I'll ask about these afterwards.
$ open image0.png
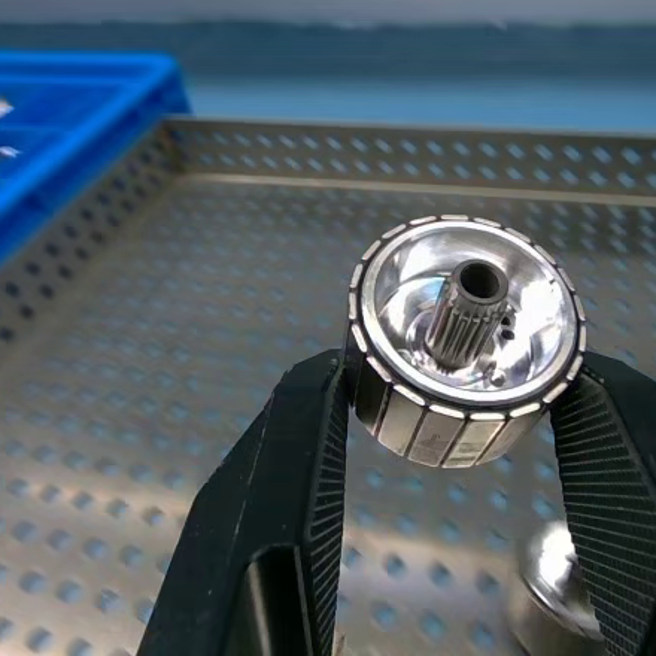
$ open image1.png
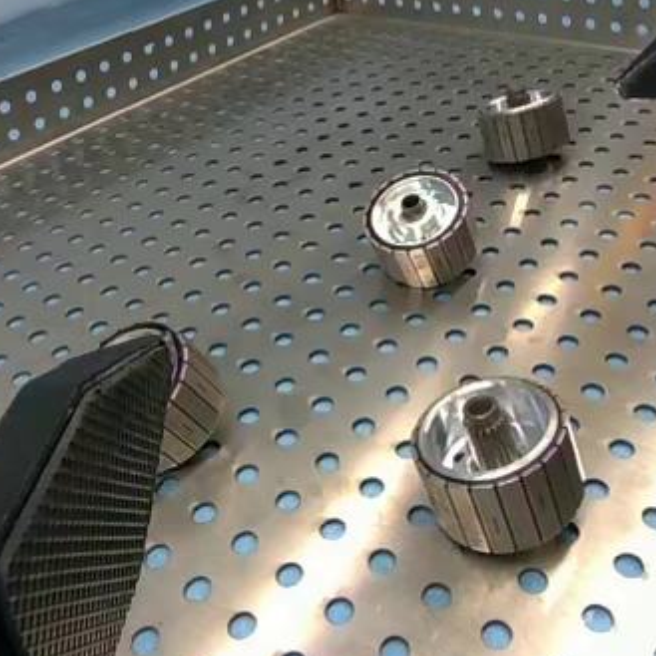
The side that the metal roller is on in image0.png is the right.
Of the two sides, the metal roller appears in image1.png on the right.
